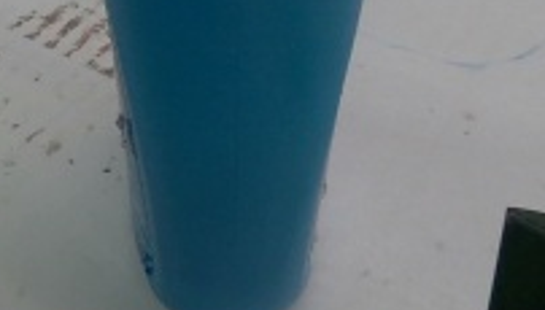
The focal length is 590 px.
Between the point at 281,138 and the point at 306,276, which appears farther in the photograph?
the point at 306,276

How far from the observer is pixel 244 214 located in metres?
0.117

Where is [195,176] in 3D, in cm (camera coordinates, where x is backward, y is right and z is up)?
(-11.1, -1.5, -0.4)

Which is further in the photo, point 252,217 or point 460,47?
point 460,47

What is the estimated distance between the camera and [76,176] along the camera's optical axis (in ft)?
0.607

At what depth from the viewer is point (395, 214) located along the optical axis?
7.21 inches

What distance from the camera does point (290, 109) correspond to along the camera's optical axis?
104 mm

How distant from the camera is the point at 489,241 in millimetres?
179

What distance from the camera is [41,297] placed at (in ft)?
0.504

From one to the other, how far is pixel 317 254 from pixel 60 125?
0.330ft

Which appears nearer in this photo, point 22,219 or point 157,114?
point 157,114

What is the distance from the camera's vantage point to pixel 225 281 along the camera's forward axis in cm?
13.3

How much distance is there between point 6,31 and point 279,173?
17.9cm

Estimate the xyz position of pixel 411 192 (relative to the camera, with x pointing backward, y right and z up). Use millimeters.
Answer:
(-189, 42, -12)

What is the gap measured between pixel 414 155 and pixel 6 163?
0.443 ft

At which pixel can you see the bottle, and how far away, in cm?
(236, 79), 9.7 cm

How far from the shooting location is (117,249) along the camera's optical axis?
0.167m

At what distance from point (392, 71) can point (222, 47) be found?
5.79 inches
